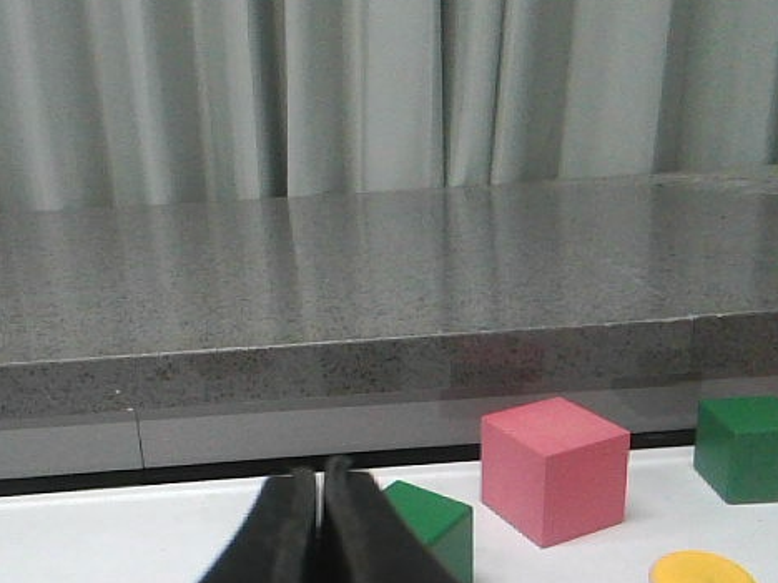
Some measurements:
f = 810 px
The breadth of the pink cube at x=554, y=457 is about 81mm.
